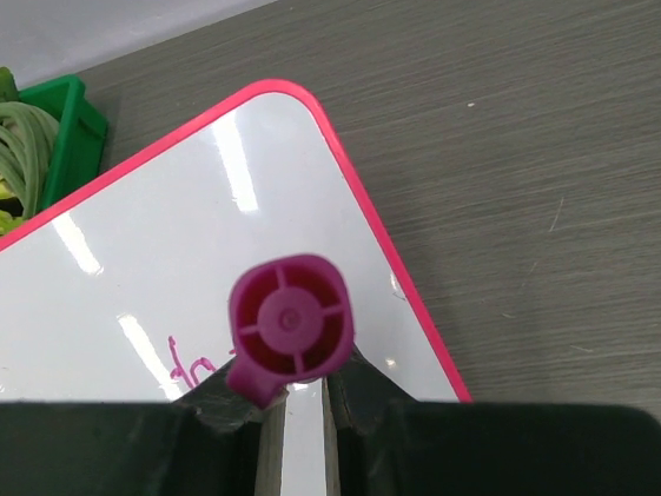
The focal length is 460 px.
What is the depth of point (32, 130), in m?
0.413
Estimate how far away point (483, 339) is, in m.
0.310
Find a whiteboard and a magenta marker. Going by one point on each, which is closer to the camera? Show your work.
Whiteboard: at (97, 303), depth ≈ 23.2 cm
Magenta marker: at (291, 316), depth ≈ 7.0 cm
Compare the depths: 7.0 < 23.2
Answer: magenta marker
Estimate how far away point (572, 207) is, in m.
0.320
